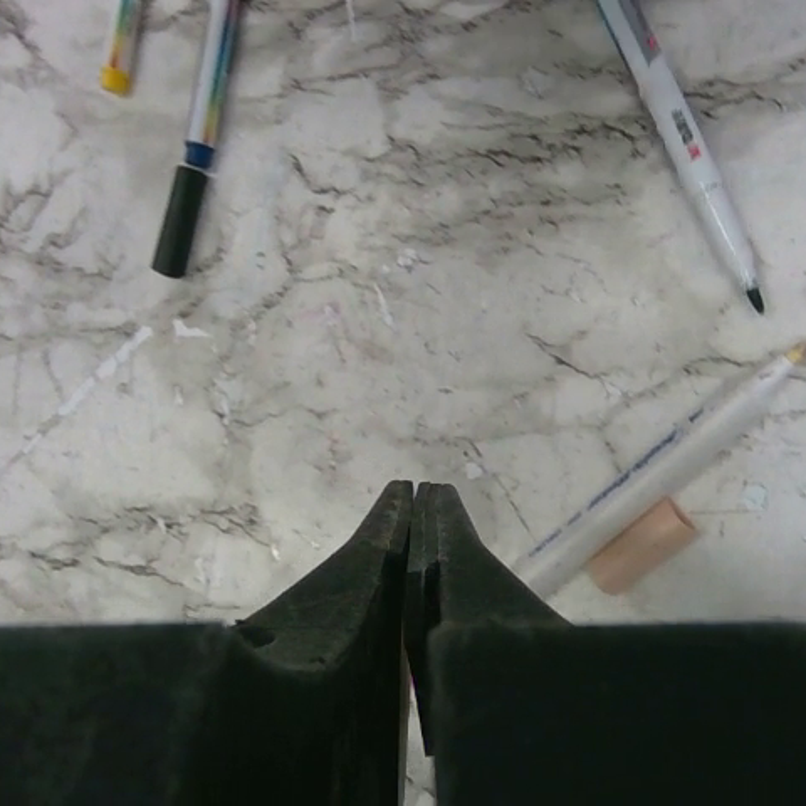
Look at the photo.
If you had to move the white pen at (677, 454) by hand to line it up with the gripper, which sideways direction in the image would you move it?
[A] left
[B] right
[A]
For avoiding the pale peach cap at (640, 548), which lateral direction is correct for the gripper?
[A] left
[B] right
[A]
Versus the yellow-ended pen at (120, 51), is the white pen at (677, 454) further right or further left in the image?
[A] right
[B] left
[A]
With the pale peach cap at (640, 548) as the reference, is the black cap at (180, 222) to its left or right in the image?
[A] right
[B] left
[B]
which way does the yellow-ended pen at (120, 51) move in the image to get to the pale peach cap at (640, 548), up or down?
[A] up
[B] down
[B]
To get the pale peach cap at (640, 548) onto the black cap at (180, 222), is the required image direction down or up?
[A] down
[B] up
[B]
